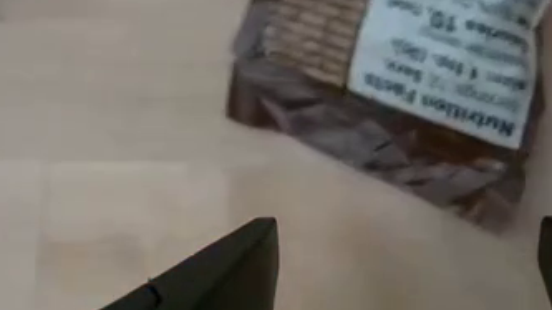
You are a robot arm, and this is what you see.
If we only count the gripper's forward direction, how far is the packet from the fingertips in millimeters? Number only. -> 18
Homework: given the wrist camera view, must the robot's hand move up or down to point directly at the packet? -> up
